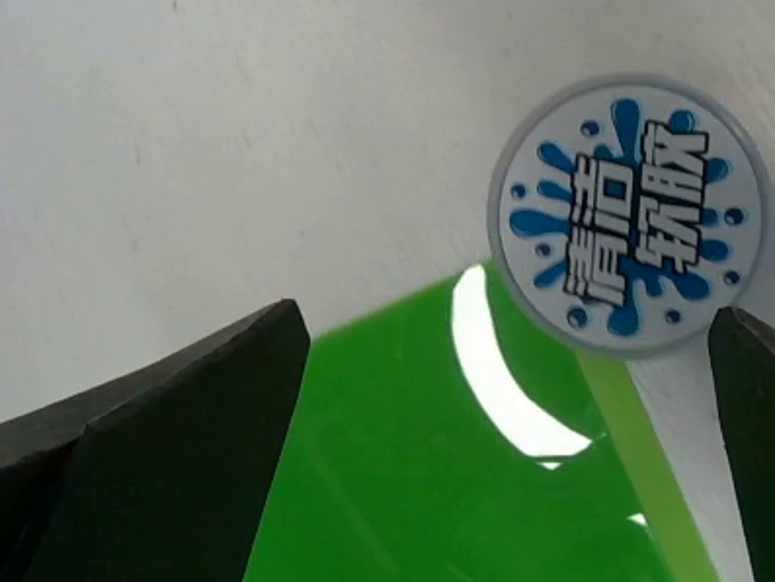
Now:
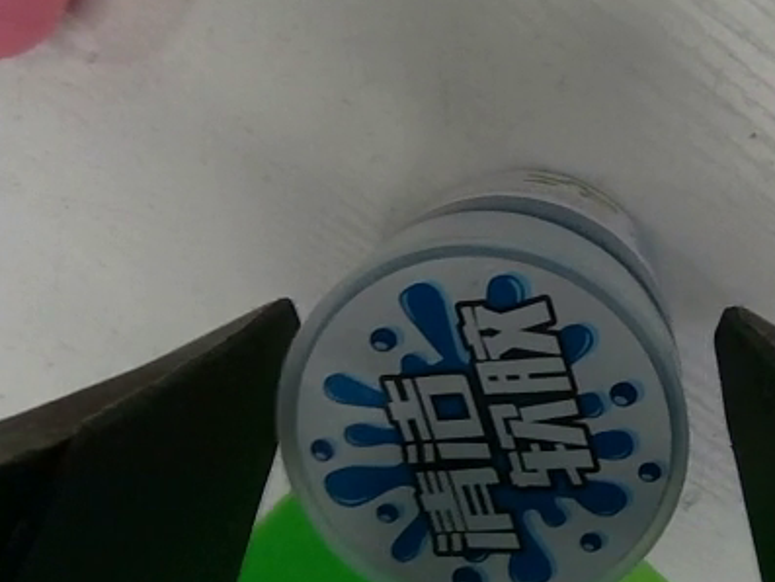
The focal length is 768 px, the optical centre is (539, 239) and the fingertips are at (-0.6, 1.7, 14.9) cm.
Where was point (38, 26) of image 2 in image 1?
out of view
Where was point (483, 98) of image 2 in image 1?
[684, 48]
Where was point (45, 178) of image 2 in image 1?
[353, 0]
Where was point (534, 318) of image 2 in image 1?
[693, 145]
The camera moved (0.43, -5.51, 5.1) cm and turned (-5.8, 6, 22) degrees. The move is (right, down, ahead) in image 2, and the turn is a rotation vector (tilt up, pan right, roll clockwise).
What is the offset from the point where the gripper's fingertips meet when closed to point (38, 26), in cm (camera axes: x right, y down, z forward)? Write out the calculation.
In image 1: out of view, so can't triangulate
Depth by eye ≈ 16.3 cm
Right of the camera ≈ -10.8 cm
Down from the camera ≈ -4.6 cm
From the fingertips = (right, down, depth) - fingertips = (-10.8, -4.6, 16.3) - (-0.6, 1.7, 14.9) = (-10.2, -6.3, 1.4) cm
Between the fingers? no
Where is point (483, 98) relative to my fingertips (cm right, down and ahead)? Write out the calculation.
In image 1: (684, 48)
Lens distortion: small
Corrected for the turn = (684, 48) rotated by (5.8, -6, -22) degrees = (509, -60)
Parallax in y = -60 - 98 = -158 px
Pixels from centre = -60 - 239 = -299 px
Depth = (focal length * move down - pixels from centre * move ahead) / parallax = (768 * (-5.51) - (-299) * 5.1) / (-158) = (-4231.68 - (-1524.9)) / (-158) = -2706.78 / (-158) = 17.1 cm
Right of the camera = (x - centre x) * depth / focal length = (483 - 539) * 17.1 / 768 = -1.2 cm
Down from the camera = (y - centre y) * depth / focal length = (98 - 239) * 17.1 / 768 = -3.1 cm
From the fingertips = (right, down, depth) - fingertips = (-1.2, -3.1, 17.1) - (-0.6, 1.7, 14.9) = (-0.6, -4.8, 2.2) cm
Between the fingers? no
